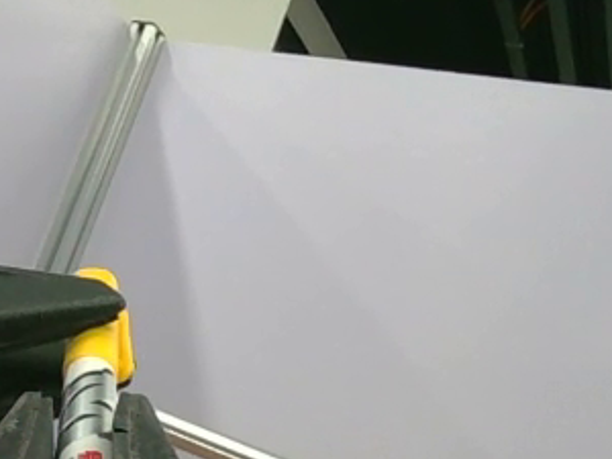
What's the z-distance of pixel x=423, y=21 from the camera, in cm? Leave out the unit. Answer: 338.6
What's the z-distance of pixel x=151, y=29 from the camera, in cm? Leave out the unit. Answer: 91.8
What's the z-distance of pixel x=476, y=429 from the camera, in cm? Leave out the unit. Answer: 73.6
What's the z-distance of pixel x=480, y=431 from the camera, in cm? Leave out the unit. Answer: 73.3
